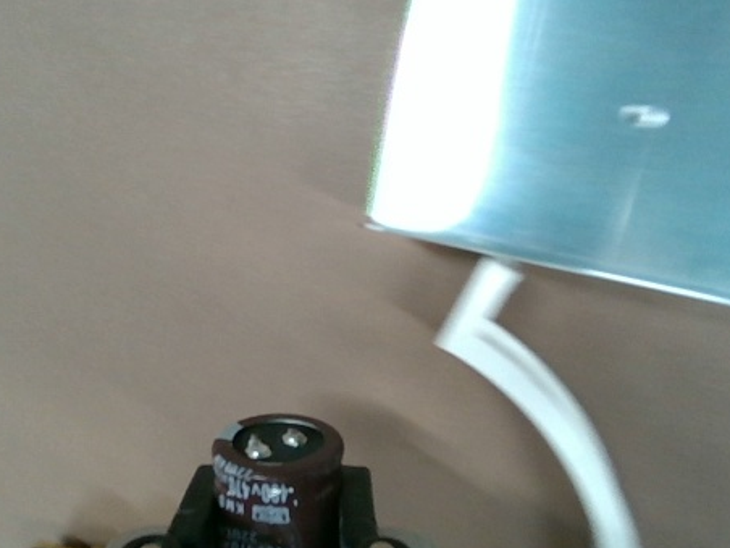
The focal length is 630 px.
So how far away from us is the surface at (496, 8) in this picture? Give it in cm.
Answer:
approximately 13.4 centimetres
Looking at this photo, what's the depth of the dark capacitor seen at (276, 532)? Give it in cm.
Answer:
approximately 13.4 centimetres
What distance is the surface at (297, 159) from the camera at? Give it in cm.
Answer:
approximately 18.7 centimetres
Which one is deeper in the image, the surface at (105, 495) or the surface at (197, 547)?
Answer:
the surface at (105, 495)
what depth is the surface at (46, 267) at
Give it in cm.
Answer:
approximately 21.0 centimetres
